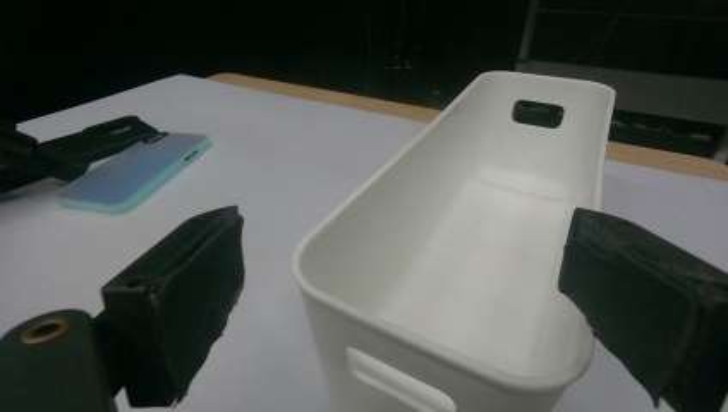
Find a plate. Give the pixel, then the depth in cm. No plate in view
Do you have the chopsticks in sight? No
